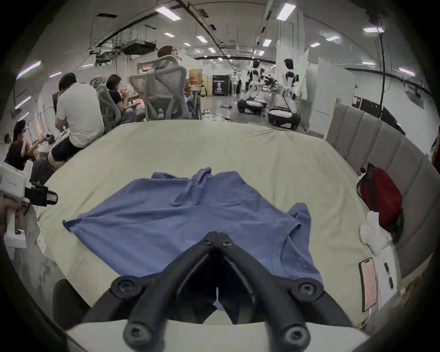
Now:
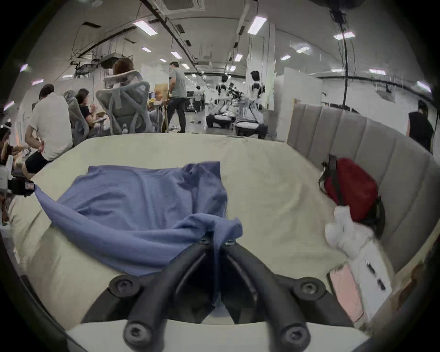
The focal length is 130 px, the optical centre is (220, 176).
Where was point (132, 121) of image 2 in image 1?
[168, 106]
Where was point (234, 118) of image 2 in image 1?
[265, 104]
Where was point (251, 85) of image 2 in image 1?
[284, 73]
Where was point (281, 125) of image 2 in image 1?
[314, 116]
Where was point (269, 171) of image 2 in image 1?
[318, 171]
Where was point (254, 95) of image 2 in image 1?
[288, 84]
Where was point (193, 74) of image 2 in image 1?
[220, 57]
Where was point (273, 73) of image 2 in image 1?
[305, 62]
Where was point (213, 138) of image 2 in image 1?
[256, 130]
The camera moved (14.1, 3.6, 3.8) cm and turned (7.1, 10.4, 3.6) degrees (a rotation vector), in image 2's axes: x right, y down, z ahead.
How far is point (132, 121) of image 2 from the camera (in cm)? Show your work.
In image 1: (168, 106)
Lens distortion: too large to triangulate
Depth by eye ≈ 94.3 cm
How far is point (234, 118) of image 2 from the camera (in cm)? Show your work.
In image 1: (265, 104)
Lens distortion: too large to triangulate
Depth by eye ≈ 355.3 cm
